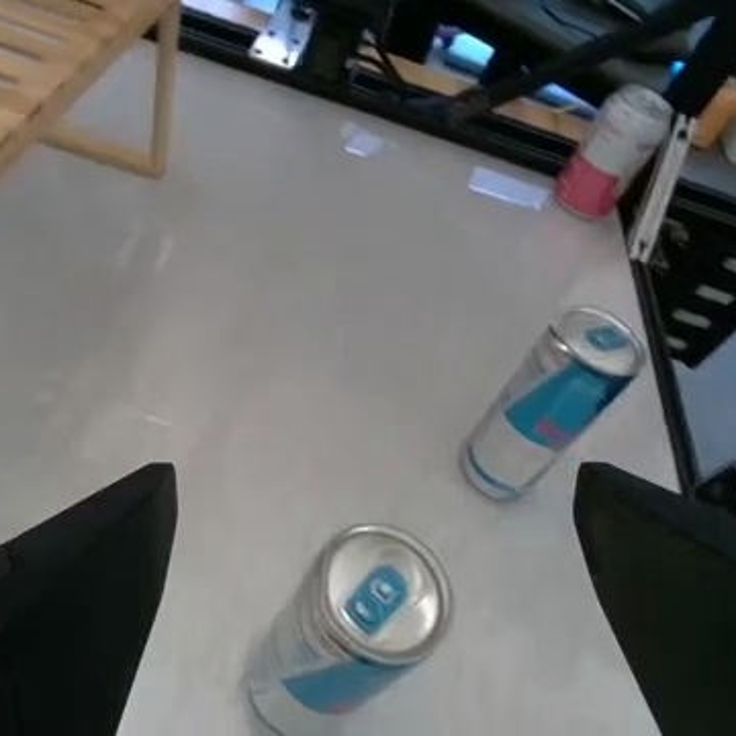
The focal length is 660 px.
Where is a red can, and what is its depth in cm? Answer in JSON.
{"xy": [632, 123], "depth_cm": 62.9}
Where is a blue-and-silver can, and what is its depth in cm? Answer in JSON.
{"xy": [581, 366], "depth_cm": 34.4}
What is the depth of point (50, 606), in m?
0.067
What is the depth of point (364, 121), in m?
0.713
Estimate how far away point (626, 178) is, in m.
0.667
